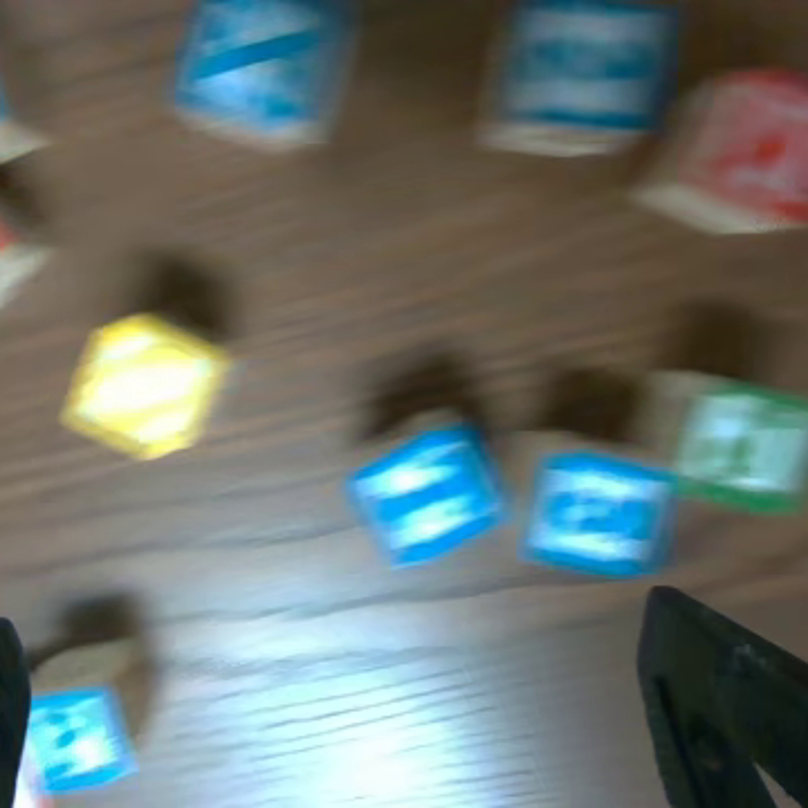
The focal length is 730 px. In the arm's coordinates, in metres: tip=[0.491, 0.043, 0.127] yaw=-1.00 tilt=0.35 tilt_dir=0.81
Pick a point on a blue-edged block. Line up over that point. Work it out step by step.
Blue-edged block: at (425, 492)
Going straight down, the gripper lands at: (351, 475)
Error right in the image ≈ 0.020 m
Error up in the image ≈ 0.001 m
Image right, in the arm's axes = (cos(yaw), sin(yaw)) = (cos(-1.00), sin(-1.00)) = (0.540, -0.841)
Image up, in the arm's axes = (-sin(yaw), cos(yaw)) = (0.841, 0.540)
Move = error right × image right + error up × image up = 0.020 × (0.540, -0.841) + 0.001 × (0.841, 0.540) = (0.012, -0.016) m
New position = tip + move = (0.491, 0.043) + (0.012, -0.016) = (0.503, 0.027) m
Length of the move = √(0.012² + (-0.016)²) = 0.02000 m
Lined up before moving (within 0.02 m)? 0.02000 ≥ 0.02, so no
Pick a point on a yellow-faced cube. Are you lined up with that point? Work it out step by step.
Yellow-faced cube: at (151, 369)
Going straight down, the gripper lands at: (351, 475)
Error right in the image ≈ -0.053 m
Error up in the image ≈ 0.034 m
Image right, in the arm's axes = (cos(yaw), sin(yaw)) = (cos(-1.00), sin(-1.00)) = (0.540, -0.841)
Image up, in the arm's axes = (-sin(yaw), cos(yaw)) = (0.841, 0.540)
Move = error right × image right + error up × image up = -0.053 × (0.540, -0.841) + 0.034 × (0.841, 0.540) = (0.000, 0.063) m
New position = tip + move = (0.491, 0.043) + (0.000, 0.063) = (0.491, 0.106) m
Length of the move = √(0.000² + 0.063²) = 0.063 m
Lined up (within 0.02 m)? 0.063 ≥ 0.02, so no
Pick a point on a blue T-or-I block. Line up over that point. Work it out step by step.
Blue T-or-I block: at (600, 494)
Going straight down, the gripper lands at: (351, 475)
Error right in the image ≈ 0.065 m
Error up in the image ≈ 0.002 m
Image right, in the arm's axes = (cos(yaw), sin(yaw)) = (cos(-1.00), sin(-1.00)) = (0.540, -0.841)
Image up, in the arm's axes = (-sin(yaw), cos(yaw)) = (0.841, 0.540)
Move = error right × image right + error up × image up = 0.065 × (0.540, -0.841) + 0.002 × (0.841, 0.540) = (0.037, -0.054) m
New position = tip + move = (0.491, 0.043) + (0.037, -0.054) = (0.528, -0.011) m
Length of the move = √(0.037² + (-0.054)²) = 0.065 m
Lined up before moving (within 0.02 m)? 0.065 ≥ 0.02, so no
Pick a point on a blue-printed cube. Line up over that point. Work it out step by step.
Blue-printed cube: at (270, 46)
Going straight down, the gripper lands at: (351, 475)
Error right in the image ≈ -0.020 m
Error up in the image ≈ 0.115 m
Image right, in the arm's axes = (cos(yaw), sin(yaw)) = (cos(-1.00), sin(-1.00)) = (0.540, -0.841)
Image up, in the arm's axes = (-sin(yaw), cos(yaw)) = (0.841, 0.540)
Move = error right × image right + error up × image up = -0.020 × (0.540, -0.841) + 0.115 × (0.841, 0.540) = (0.086, 0.079) m
New position = tip + move = (0.491, 0.043) + (0.086, 0.079) = (0.577, 0.122) m
Length of the move = √(0.086² + 0.079²) = 0.117 m
Lined up before moving (within 0.02 m)? 0.117 ≥ 0.02, so no
